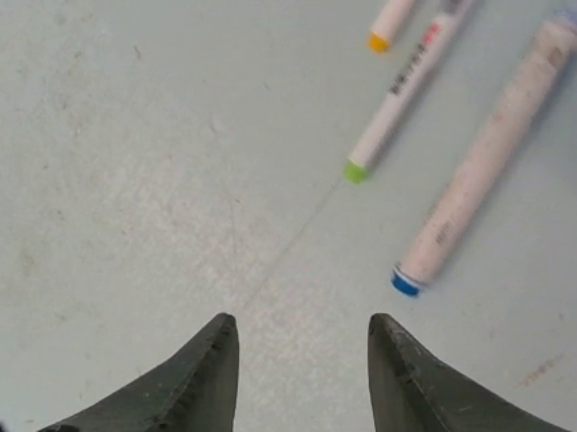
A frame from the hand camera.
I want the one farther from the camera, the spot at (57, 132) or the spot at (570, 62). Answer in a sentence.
Comparing the spot at (570, 62) and the spot at (57, 132), the more distant object is the spot at (57, 132).
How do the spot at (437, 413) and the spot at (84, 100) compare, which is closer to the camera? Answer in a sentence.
For the spot at (437, 413) versus the spot at (84, 100), closer to the camera is the spot at (437, 413).
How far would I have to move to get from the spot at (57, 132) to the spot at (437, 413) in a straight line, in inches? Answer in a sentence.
The 3D distance between the spot at (57, 132) and the spot at (437, 413) comes to 11.2 inches.
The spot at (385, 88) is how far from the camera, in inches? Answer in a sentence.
From where the picture was taken, the spot at (385, 88) is about 9.5 inches away.
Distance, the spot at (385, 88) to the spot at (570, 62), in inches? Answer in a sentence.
The actual distance between the spot at (385, 88) and the spot at (570, 62) is close to 2.7 inches.
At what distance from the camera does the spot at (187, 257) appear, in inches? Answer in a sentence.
The distance from the camera to the spot at (187, 257) is 11.4 inches.
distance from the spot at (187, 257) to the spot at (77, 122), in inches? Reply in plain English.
Straight-line distance, the spot at (187, 257) to the spot at (77, 122): 3.7 inches.
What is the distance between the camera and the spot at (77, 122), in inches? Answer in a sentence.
Relative to the camera, the spot at (77, 122) sits at a depth of 12.2 inches.
